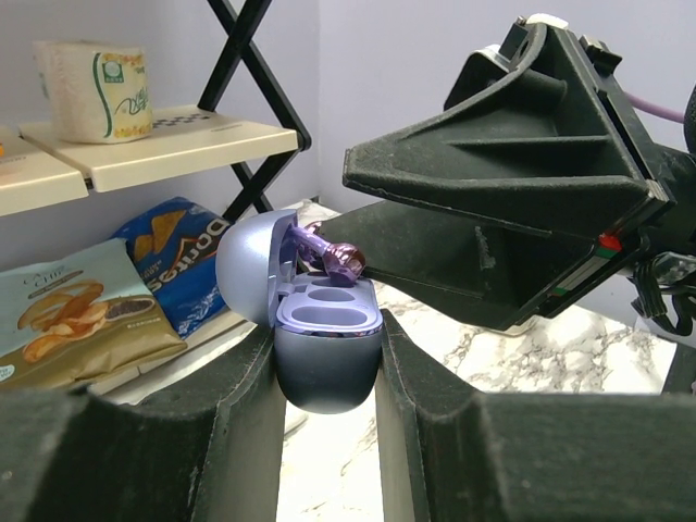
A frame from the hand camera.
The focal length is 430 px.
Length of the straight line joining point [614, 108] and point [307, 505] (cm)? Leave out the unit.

35.0

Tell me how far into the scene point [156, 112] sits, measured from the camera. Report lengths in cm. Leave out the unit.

61.4

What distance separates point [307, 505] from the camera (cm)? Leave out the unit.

35.1

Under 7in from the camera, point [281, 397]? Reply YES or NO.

YES

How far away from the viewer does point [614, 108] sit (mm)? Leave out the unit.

143

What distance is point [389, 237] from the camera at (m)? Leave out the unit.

0.157

